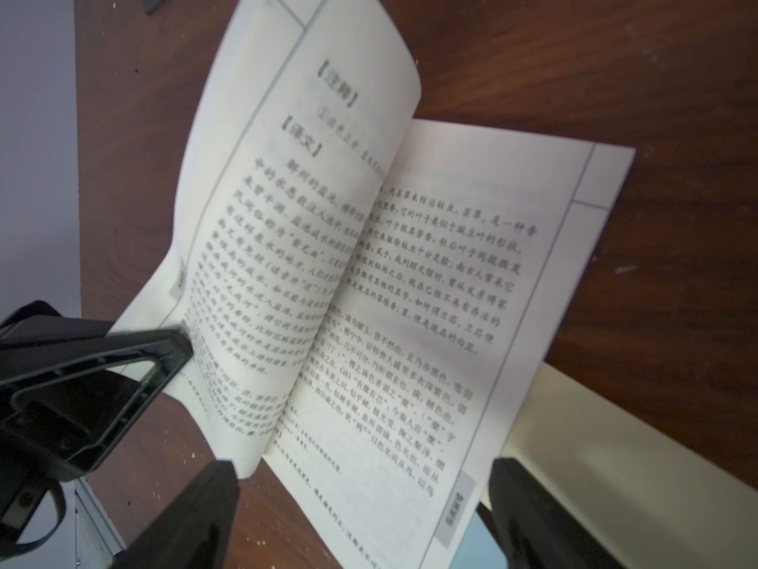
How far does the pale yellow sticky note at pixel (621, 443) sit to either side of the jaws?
It comes to 3.3 inches right.
